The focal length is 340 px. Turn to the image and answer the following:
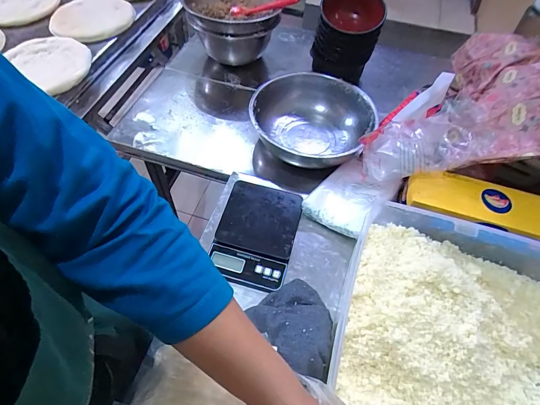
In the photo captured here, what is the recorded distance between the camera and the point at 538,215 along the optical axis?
1.926ft

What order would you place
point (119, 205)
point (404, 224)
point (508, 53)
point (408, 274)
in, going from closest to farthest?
point (119, 205), point (408, 274), point (404, 224), point (508, 53)

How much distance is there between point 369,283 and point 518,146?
362 millimetres

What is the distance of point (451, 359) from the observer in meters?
0.430

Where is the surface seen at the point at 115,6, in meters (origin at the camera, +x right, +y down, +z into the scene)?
(-0.393, -0.499, 0.865)

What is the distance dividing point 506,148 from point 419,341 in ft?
1.209

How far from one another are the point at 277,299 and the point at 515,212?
17.12 inches

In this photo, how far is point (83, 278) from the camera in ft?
0.881

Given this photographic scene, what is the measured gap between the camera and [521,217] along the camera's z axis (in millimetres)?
583

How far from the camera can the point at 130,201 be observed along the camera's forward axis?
0.914 feet

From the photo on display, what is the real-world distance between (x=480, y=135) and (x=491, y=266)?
243 mm

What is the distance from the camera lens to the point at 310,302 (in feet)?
1.679

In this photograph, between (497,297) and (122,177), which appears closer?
(122,177)

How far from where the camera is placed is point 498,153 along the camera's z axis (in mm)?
570

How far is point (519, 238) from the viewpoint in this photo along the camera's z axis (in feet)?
1.583

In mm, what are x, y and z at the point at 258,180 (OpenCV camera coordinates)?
(-23, -44, 680)

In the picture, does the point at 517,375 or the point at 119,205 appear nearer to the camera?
the point at 119,205

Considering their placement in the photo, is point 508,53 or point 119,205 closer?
point 119,205

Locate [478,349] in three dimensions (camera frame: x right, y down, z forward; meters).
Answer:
(0.266, 0.188, 0.435)

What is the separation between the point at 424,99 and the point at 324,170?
22.3 centimetres

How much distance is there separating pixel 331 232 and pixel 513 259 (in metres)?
0.275

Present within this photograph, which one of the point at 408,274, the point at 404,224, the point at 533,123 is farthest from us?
the point at 533,123

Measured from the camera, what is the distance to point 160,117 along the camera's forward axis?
2.538 ft
